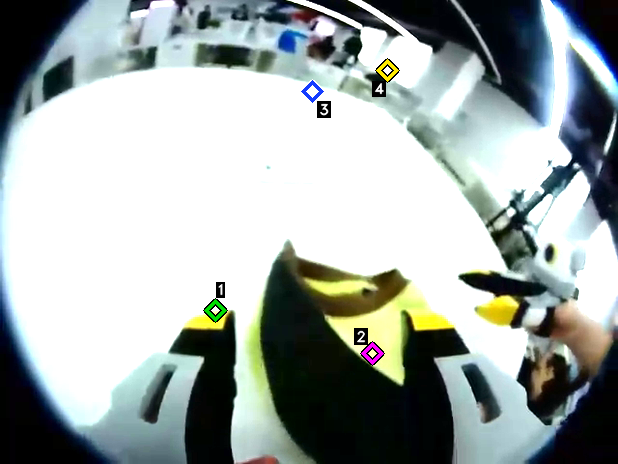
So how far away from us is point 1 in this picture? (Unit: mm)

145 mm.

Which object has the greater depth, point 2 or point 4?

Point 4.

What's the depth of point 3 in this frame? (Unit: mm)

618 mm.

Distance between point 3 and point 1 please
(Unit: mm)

726 mm.

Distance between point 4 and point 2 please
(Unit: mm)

6947 mm.

